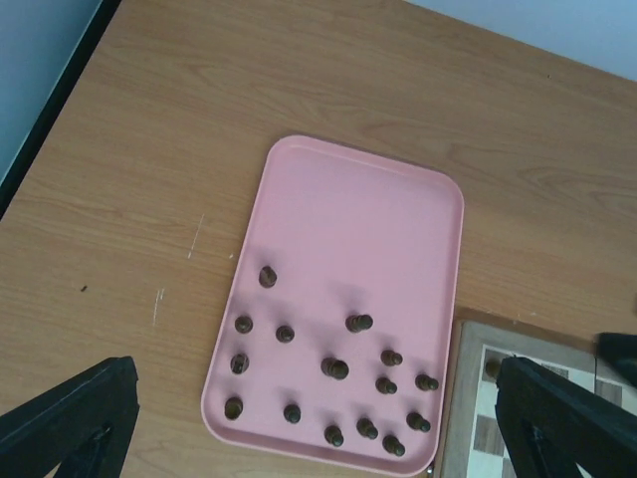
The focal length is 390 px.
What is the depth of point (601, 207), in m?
0.47
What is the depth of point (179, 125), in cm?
41.6
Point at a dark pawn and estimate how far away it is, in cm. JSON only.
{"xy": [365, 427], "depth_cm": 34.5}
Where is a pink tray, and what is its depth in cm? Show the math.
Position in the image: (354, 228)
Opposite edges: (311, 458), (379, 156)
Span in pixels = √((379 − 311)² + (458 − 156)²) = 310 px
Real span ≈ 30.8 cm
Depth = focal length × real span / span in pixels = 390 × 30.8 / 310 = 38.7 cm
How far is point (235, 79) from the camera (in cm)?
44.0
